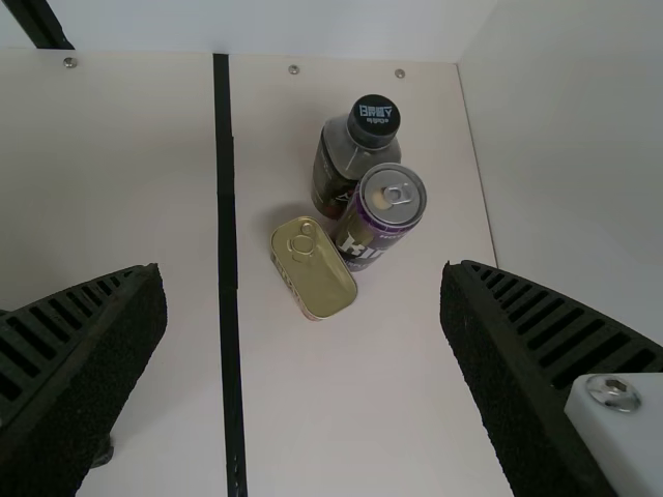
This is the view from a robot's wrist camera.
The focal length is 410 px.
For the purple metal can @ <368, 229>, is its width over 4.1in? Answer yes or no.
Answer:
no
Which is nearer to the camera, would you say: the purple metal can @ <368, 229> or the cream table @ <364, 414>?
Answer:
The purple metal can, I think.
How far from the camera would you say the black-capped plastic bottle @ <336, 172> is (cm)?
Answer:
The depth is 35.7cm.
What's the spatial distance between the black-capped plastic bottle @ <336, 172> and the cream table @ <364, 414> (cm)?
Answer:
Roughly 24.4cm in a straight line.
